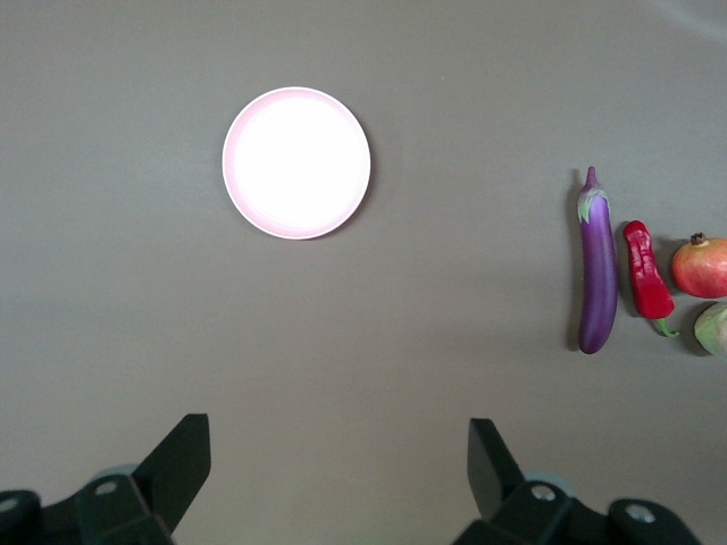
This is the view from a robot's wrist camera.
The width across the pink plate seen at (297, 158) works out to 19.8 cm.
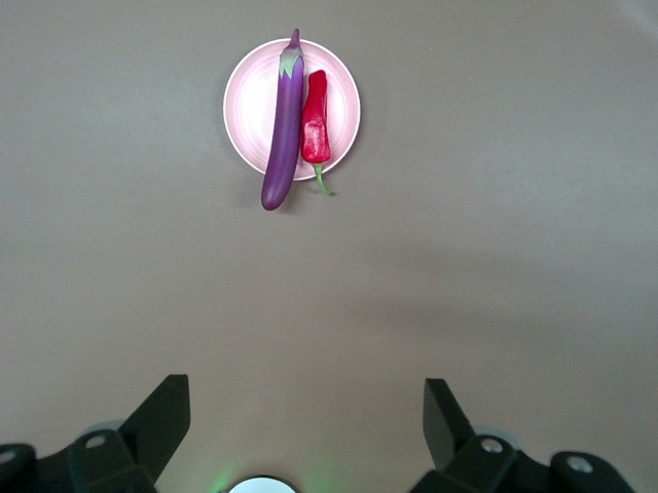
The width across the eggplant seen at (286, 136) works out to 3.7 cm.
